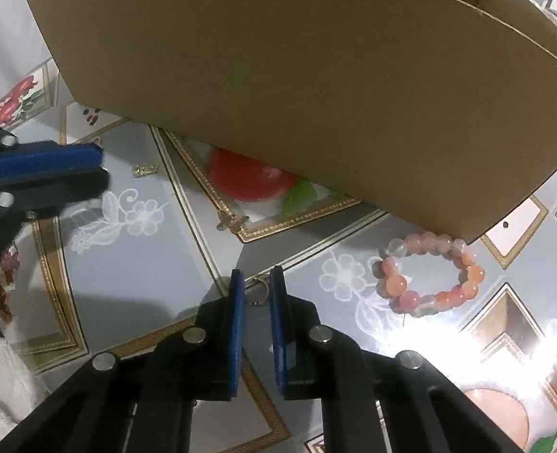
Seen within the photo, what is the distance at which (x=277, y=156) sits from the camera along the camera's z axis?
14.6 centimetres

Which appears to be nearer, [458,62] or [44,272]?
[458,62]

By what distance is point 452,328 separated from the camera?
4.77 inches

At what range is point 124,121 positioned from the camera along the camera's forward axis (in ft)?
0.570

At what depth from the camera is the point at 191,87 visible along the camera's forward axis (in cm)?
12.2

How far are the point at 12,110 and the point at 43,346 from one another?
24.5cm

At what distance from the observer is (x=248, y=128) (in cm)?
13.5

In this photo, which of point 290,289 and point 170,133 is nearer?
point 290,289

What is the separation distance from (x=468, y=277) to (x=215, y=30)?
6.37 inches

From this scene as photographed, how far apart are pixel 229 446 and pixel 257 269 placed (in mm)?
82

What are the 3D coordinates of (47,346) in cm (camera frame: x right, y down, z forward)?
(-11.7, 6.6, 10.8)

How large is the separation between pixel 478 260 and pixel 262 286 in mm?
118

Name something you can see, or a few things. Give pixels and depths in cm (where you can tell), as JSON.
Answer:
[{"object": "tablecloth", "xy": [143, 274], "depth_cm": 12.9}, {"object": "bracelet", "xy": [430, 274]}, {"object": "gold ring", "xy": [259, 292]}]

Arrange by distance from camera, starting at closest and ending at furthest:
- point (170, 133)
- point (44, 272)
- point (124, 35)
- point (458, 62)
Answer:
1. point (458, 62)
2. point (124, 35)
3. point (44, 272)
4. point (170, 133)

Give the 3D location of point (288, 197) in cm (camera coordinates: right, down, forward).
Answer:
(0.5, -1.5, 15.1)

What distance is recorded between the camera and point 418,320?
0.407 ft

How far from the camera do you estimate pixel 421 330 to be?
4.79 inches

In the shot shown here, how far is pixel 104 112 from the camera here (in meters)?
0.178
